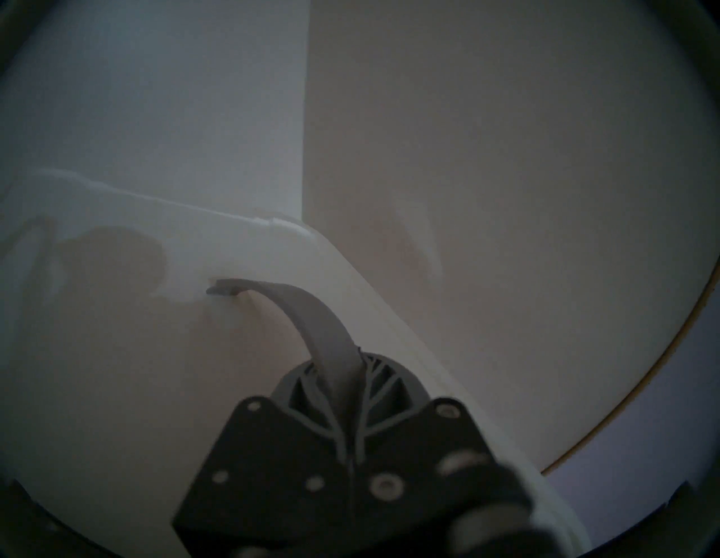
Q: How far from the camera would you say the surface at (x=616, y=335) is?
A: 19.1 cm
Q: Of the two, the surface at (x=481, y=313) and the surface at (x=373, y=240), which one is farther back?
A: the surface at (x=373, y=240)
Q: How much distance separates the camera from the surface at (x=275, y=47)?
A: 33.1 cm
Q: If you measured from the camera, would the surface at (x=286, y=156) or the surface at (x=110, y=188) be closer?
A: the surface at (x=110, y=188)
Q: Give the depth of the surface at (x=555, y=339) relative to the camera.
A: 23.4 cm
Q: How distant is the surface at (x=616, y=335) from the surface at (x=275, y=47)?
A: 50.8 cm
